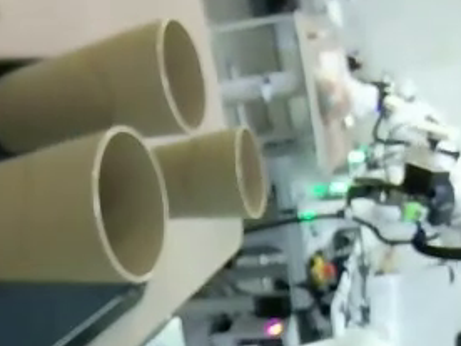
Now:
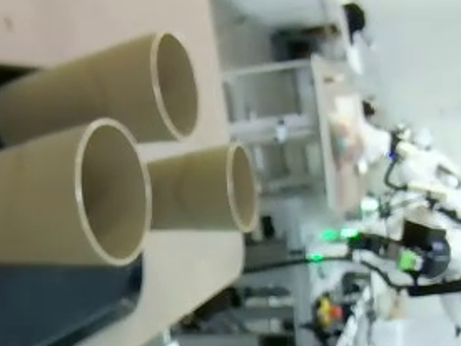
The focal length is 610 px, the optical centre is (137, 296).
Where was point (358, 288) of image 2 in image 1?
[348, 241]
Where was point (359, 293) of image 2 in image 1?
[351, 246]
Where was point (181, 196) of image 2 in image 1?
[188, 185]
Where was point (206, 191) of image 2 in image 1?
[214, 179]
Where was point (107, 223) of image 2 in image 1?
[121, 231]
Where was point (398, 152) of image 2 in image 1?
[385, 106]
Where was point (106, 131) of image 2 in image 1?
[120, 138]
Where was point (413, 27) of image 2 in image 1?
out of view
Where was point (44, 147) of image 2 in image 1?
[55, 162]
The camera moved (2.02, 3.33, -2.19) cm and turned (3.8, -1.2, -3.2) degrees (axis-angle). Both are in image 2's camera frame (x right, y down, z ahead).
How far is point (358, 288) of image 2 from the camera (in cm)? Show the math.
Match in image 1: (348, 241)
Lens distortion: too large to triangulate
Depth by eye ≈ 278.0 cm
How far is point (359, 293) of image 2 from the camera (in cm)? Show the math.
Match in image 1: (351, 246)
Lens distortion: too large to triangulate
Depth by eye ≈ 279.8 cm
